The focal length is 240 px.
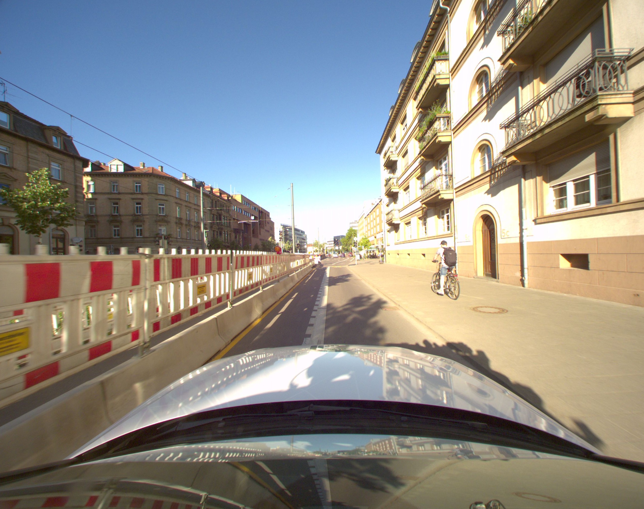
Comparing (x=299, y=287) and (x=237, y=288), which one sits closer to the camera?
(x=237, y=288)

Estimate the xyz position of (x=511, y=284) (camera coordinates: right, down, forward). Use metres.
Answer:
(7.03, 1.16, 9.14)

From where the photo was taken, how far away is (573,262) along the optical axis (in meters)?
7.14

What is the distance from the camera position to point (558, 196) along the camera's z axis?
781cm

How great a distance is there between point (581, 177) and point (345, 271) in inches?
588

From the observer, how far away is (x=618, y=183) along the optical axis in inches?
225

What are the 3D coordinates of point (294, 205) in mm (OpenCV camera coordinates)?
(-3845, -5555, 28667)

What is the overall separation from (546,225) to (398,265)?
14953mm

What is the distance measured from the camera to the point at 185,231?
47398 mm

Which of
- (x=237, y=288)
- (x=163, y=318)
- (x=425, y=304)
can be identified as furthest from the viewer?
(x=425, y=304)

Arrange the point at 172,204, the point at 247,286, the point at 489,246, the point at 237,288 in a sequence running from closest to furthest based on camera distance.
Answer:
1. the point at 237,288
2. the point at 247,286
3. the point at 489,246
4. the point at 172,204

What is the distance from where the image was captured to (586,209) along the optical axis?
6403mm

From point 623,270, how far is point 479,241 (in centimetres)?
588

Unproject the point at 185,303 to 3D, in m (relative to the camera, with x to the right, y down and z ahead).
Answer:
(-1.91, 0.68, 3.26)

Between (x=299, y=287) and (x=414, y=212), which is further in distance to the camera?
(x=414, y=212)

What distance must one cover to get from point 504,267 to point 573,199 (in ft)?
10.5

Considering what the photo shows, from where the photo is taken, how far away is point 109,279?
2.15m

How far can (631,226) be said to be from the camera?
5.51 metres

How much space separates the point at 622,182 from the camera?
565 centimetres

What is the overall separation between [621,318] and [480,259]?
23.5ft

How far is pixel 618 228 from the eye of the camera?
5.75 meters

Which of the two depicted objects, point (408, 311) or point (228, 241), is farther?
point (228, 241)

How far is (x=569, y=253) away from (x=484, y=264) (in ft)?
13.7
